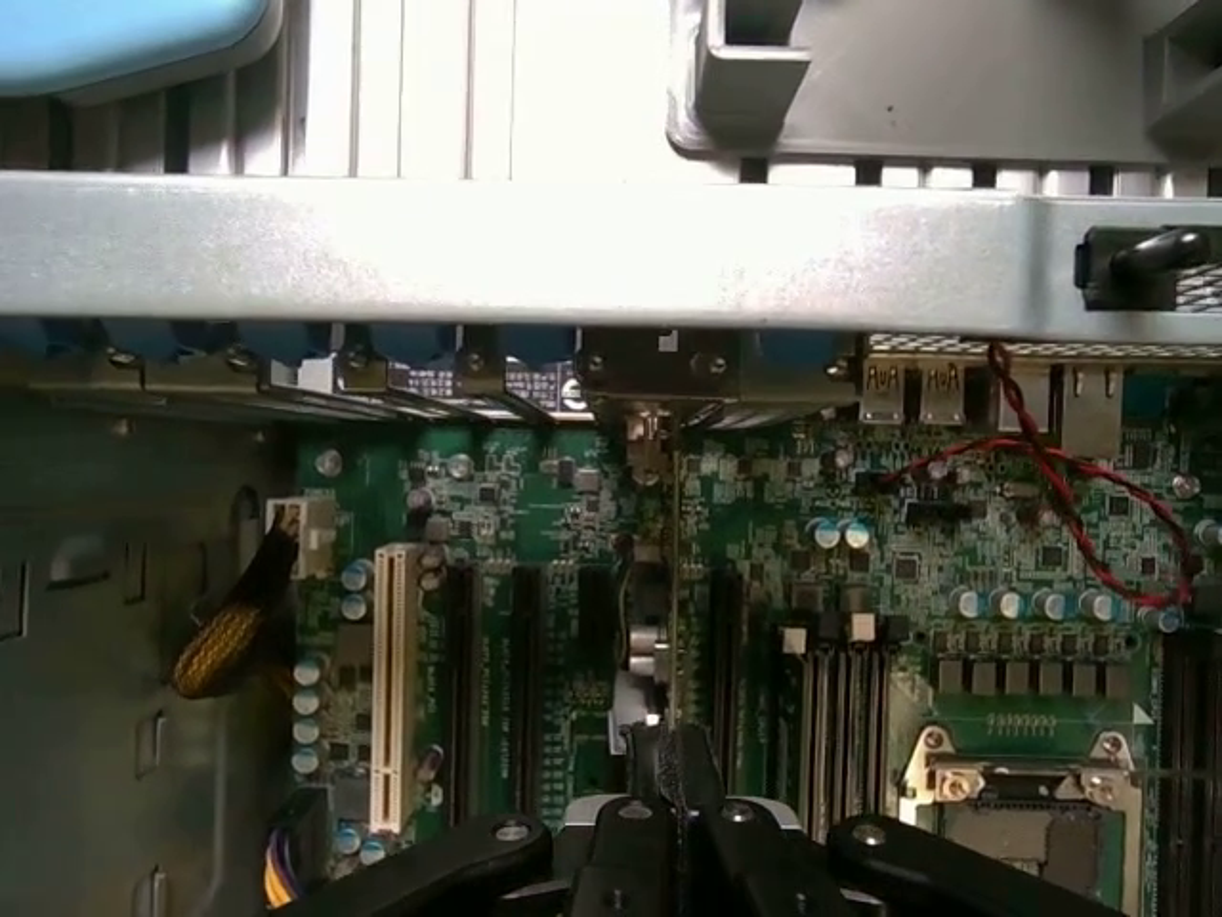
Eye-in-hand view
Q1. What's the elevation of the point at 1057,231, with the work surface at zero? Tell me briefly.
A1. The point at 1057,231 is 6.1 inches above the work surface.

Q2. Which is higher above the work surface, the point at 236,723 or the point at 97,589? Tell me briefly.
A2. Of the point at 236,723 and the point at 97,589, the point at 97,589 is higher.

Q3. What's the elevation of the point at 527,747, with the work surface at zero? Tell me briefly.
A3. The point at 527,747 is 0.0 inches above the work surface.

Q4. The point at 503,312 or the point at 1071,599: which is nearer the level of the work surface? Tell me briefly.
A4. The one that's lower is the point at 1071,599.

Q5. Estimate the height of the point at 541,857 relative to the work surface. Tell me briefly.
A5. Relative to the work surface, the height of the point at 541,857 is 5.4 inches.

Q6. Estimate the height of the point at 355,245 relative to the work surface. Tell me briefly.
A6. Relative to the work surface, the height of the point at 355,245 is 6.2 inches.

